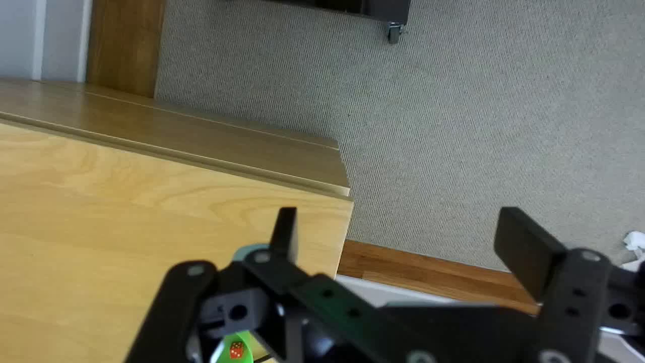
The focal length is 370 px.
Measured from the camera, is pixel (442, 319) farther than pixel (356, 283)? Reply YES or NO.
NO
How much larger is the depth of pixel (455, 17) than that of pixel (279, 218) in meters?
That's about 0.98 metres.
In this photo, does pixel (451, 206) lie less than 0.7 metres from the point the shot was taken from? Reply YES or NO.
NO
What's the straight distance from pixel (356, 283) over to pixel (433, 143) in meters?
I get 0.56 metres.
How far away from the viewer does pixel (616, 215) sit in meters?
1.27 metres, roughly.
